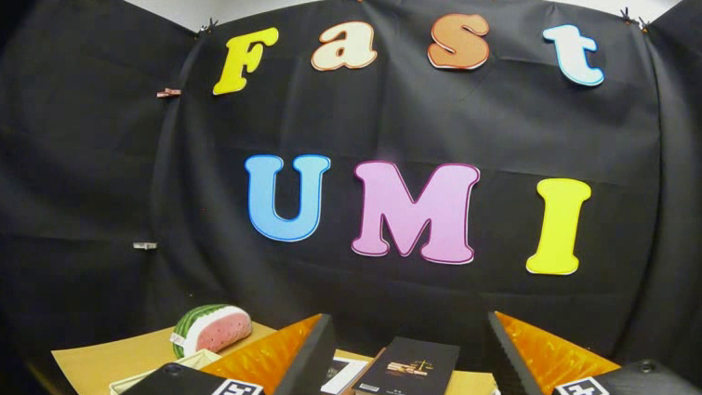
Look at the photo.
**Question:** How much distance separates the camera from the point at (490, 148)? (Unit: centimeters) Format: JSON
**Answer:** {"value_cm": 78.7}

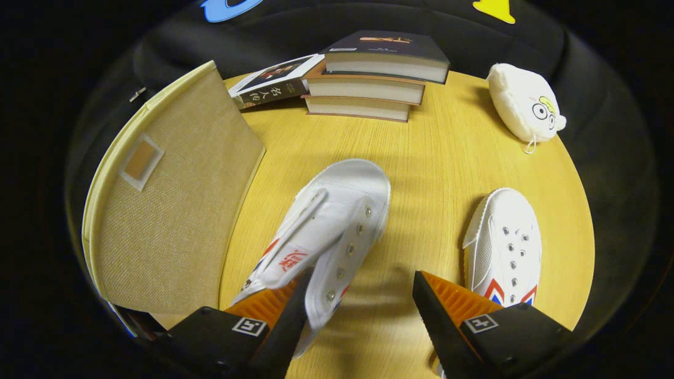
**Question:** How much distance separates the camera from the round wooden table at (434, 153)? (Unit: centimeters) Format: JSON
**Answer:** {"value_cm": 24.4}

